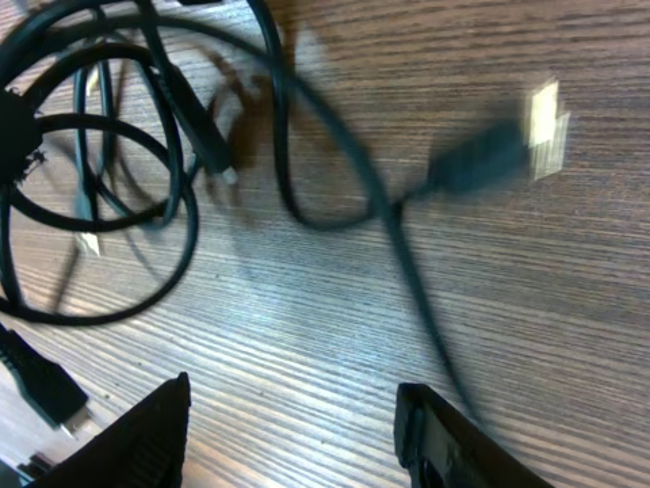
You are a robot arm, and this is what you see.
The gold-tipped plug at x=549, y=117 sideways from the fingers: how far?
7.3 cm right

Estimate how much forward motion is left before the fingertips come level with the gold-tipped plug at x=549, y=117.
6.1 cm

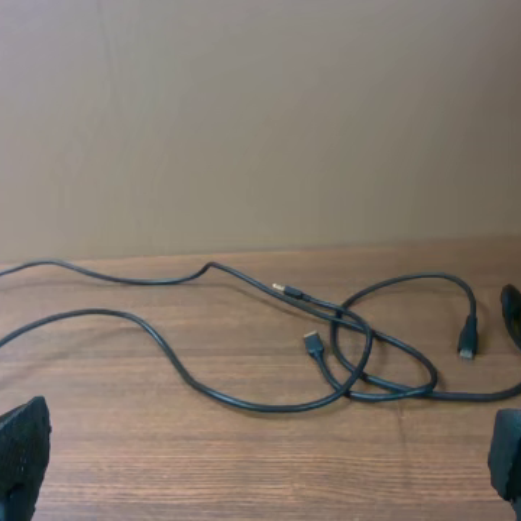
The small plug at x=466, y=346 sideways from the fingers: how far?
16.0 cm right

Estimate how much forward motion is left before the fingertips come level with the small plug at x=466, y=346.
26.4 cm

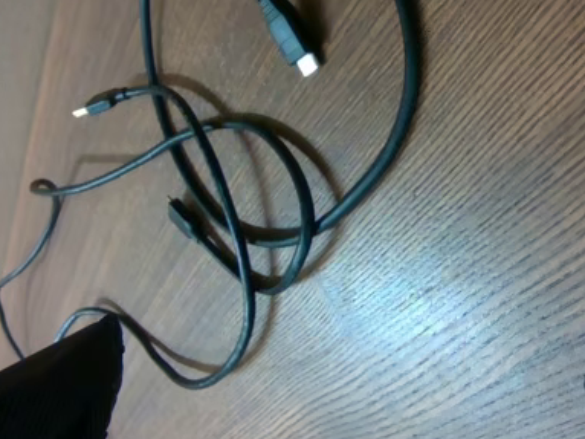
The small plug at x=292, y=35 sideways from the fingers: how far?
2.9 cm left

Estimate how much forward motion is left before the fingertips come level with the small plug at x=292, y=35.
13.2 cm

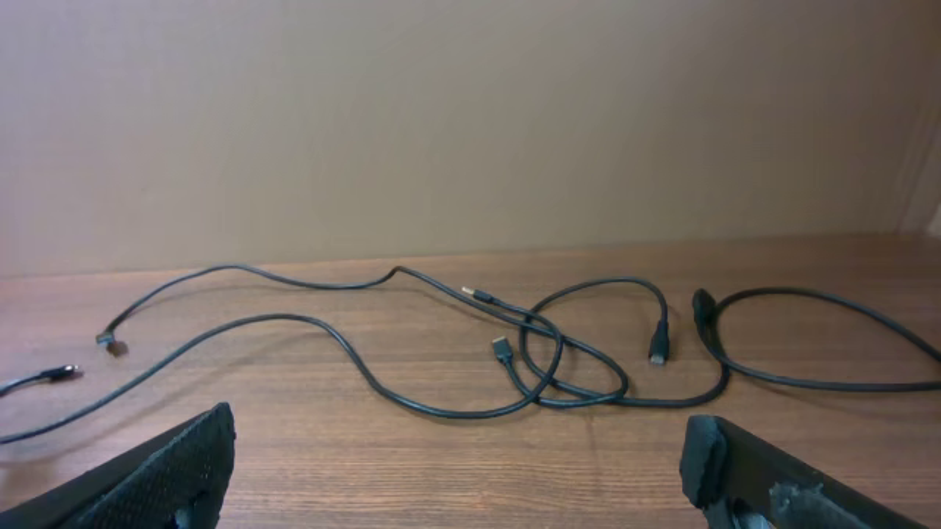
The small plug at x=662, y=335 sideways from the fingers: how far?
16.9 cm right

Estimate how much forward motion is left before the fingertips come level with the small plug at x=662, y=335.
28.0 cm

